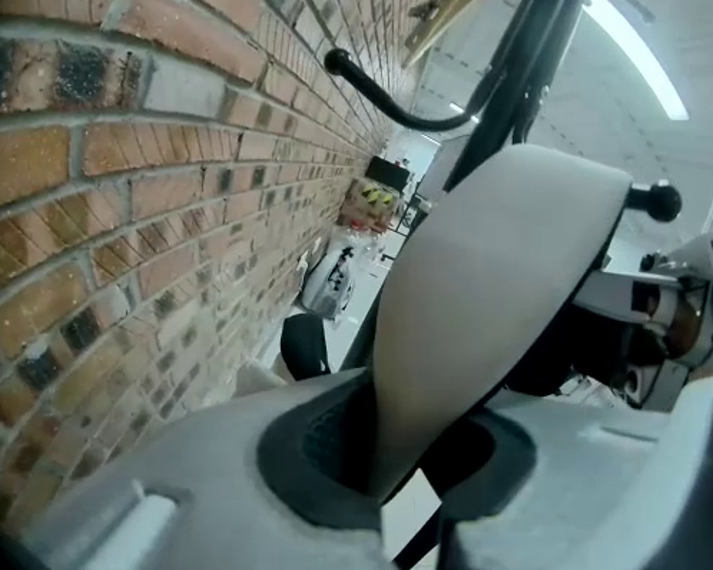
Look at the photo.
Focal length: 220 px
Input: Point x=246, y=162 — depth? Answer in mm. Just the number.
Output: 353
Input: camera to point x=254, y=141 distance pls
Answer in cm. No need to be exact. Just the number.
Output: 34
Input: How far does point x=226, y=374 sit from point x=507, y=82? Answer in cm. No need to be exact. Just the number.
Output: 94
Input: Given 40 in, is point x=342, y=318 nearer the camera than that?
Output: no
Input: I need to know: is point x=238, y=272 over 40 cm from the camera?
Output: yes
